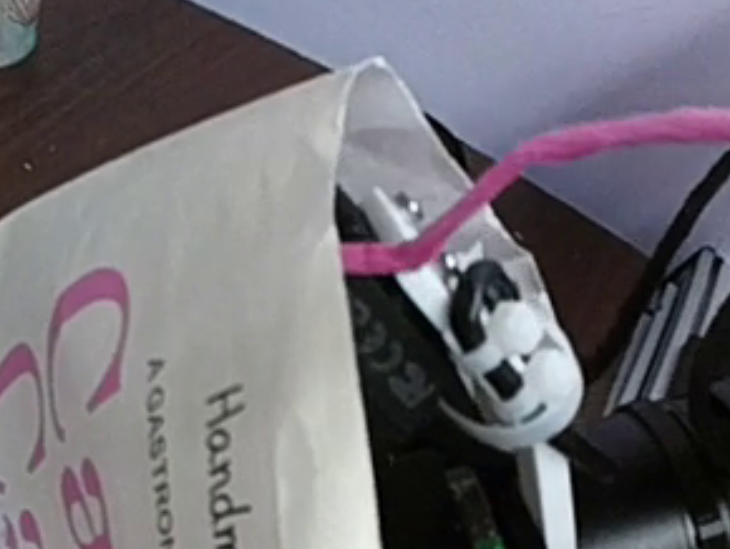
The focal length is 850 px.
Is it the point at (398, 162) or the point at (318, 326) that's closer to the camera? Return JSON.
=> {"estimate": "point at (318, 326)"}
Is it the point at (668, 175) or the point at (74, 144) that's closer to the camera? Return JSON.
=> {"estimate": "point at (74, 144)"}
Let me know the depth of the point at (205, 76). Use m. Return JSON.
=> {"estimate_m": 0.623}
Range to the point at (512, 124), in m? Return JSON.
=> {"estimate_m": 0.691}
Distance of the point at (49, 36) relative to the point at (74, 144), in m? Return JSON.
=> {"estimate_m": 0.137}
